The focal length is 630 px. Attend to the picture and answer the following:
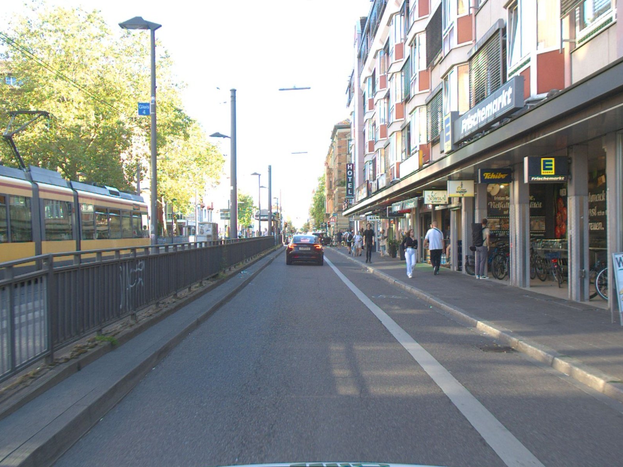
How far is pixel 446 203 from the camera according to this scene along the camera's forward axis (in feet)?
75.2

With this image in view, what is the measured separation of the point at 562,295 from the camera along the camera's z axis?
15.5 metres

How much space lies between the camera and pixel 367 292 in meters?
18.4

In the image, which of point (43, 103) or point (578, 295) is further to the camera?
point (43, 103)

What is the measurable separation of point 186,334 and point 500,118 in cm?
831

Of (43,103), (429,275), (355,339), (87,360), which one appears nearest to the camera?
(87,360)

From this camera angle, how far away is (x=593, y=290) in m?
12.6

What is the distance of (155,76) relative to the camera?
10.5 metres

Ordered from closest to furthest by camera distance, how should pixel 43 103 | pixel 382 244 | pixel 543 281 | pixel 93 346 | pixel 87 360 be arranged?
pixel 87 360 < pixel 93 346 < pixel 543 281 < pixel 382 244 < pixel 43 103

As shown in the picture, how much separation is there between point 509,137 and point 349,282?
10.0 meters

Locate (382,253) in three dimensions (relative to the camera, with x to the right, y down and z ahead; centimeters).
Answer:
(443, 116, 3902)

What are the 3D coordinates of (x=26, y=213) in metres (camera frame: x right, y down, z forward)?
(-8.32, -0.56, 18.29)

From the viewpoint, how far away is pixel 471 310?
12.8 metres

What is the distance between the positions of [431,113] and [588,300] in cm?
1443

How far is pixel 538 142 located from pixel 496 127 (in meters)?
2.30

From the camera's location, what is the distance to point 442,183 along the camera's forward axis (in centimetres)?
2331

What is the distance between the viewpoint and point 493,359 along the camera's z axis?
8012 millimetres

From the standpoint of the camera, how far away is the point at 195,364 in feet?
24.4

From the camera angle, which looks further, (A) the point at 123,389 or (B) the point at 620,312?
(B) the point at 620,312

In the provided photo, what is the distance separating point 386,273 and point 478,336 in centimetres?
1558

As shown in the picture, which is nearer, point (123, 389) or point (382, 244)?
point (123, 389)

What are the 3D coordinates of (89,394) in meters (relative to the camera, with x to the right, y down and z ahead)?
(-1.92, 1.33, 5.43)

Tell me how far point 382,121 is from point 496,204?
807 inches
